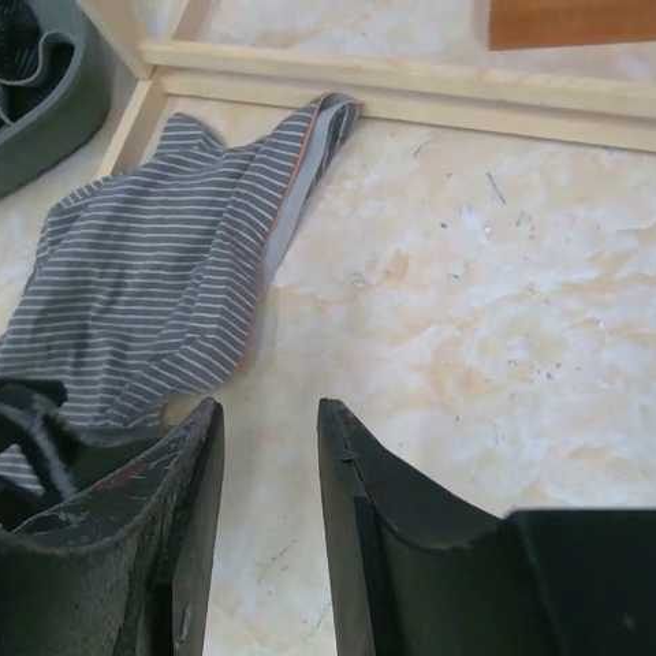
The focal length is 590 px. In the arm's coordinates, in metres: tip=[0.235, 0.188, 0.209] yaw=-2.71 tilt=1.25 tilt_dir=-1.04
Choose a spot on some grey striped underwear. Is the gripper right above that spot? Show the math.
Grey striped underwear: at (166, 238)
Where the gripper would land: (386, 491)
Gap right in the picture: about -0.130 m
Gap up in the picture: about 0.163 m
Picture right, in the arm's axes = (cos(yaw), sin(yaw)) = (cos(-2.71), sin(-2.71)) = (-0.908, -0.418)
Picture up, in the arm's axes = (-sin(yaw), cos(yaw)) = (0.418, -0.908)
Move = gap right * picture right + gap up * picture up = -0.130 * (-0.908, -0.418) + 0.163 * (0.418, -0.908) = (0.186, -0.094) m
New position = tip + move = (0.235, 0.188) + (0.186, -0.094) = (0.421, 0.094) m
Length of the move = sqrt(0.186^2 + (-0.094)^2) = 0.208 m
Lined up (within 0.02 m)? 0.208 >= 0.02, so no
